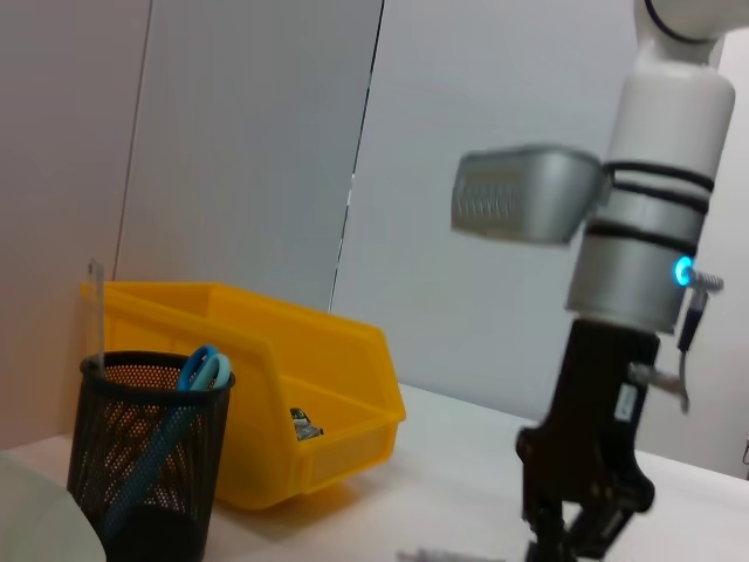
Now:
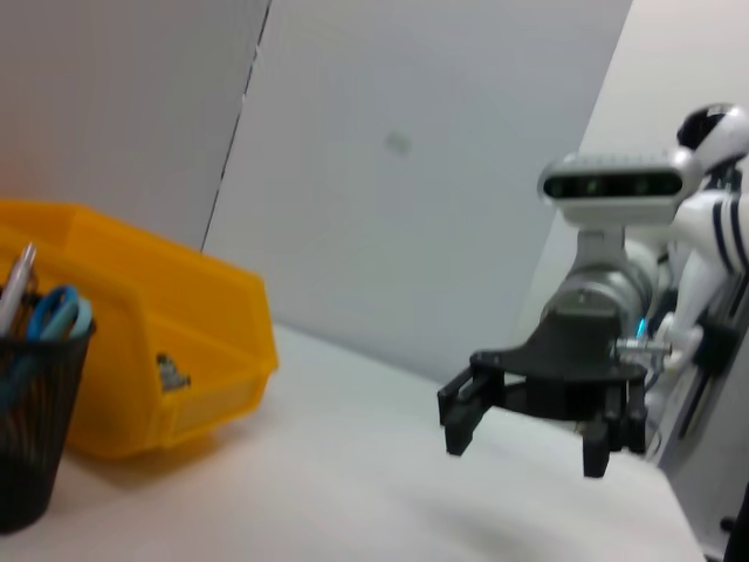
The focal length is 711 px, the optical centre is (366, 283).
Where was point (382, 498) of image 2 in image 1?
[523, 544]
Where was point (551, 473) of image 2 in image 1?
[709, 517]
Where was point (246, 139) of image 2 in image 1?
[359, 209]
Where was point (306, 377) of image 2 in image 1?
[436, 432]
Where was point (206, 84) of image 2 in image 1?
[319, 163]
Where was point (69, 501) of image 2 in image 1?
[222, 549]
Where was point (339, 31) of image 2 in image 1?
[439, 97]
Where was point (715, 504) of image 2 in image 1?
out of view
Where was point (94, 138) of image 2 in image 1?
[224, 221]
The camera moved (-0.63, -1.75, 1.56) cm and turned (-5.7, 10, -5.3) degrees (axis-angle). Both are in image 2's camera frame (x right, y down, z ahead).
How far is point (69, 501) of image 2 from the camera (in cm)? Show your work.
Match in image 1: (222, 549)
Lens distortion: small
Corrected for the turn = (222, 549) rotated by (5.7, -10, 5.3) degrees = (72, 463)
Parallax in y = 463 − 501 = -38 px
Pixels from centre = 463 − 283 = 180 px
Depth = (focal length × move down − pixels from centre × move ahead) / parallax = (711 × (-1.75) − 180 × 1.56) / (-38) = (-1244.25 − 280.8) / (-38) = -1525.05 / (-38) = 40.1 cm
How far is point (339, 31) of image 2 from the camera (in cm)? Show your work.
Match in image 1: (439, 97)
Lens distortion: small
Corrected for the turn = (439, 97) rotated by (5.7, -10, 5.3) degrees = (336, 22)
Parallax in y = 22 − 31 = -9 px, too small to triangulate
Depth ≈ 83.3 cm
